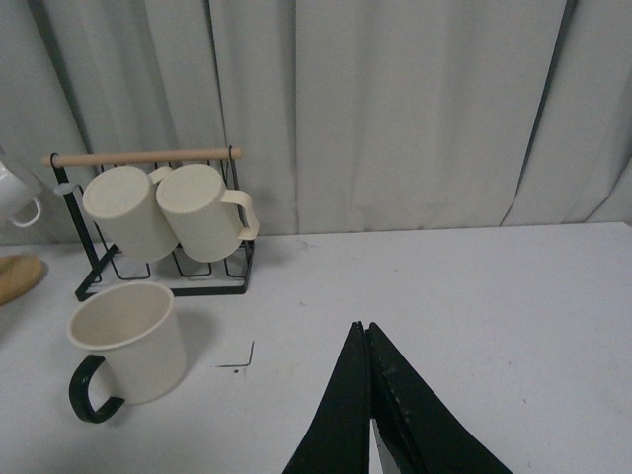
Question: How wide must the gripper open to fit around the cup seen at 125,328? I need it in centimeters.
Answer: My estimate is 8.7cm.

